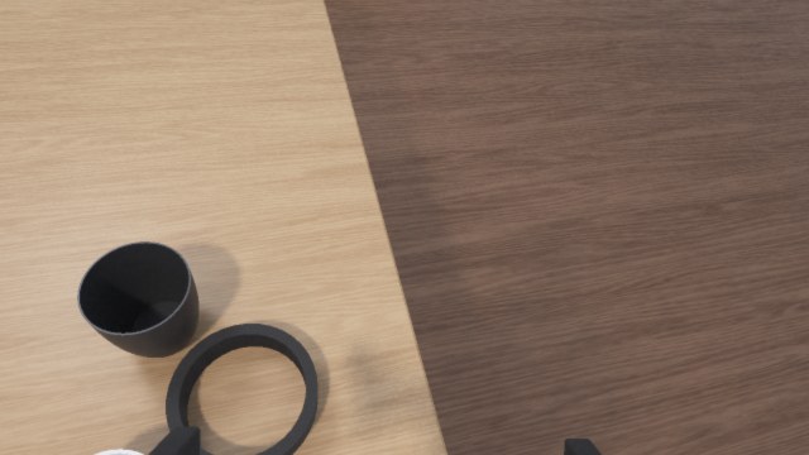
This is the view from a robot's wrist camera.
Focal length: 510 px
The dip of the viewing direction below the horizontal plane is 56 degrees.
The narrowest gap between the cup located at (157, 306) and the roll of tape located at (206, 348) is 0.3 inches.
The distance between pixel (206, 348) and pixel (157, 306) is 2.4 inches.
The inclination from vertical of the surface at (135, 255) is 2 degrees.
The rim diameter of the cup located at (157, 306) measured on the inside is 2.3 inches.
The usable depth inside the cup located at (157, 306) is 2.6 inches.
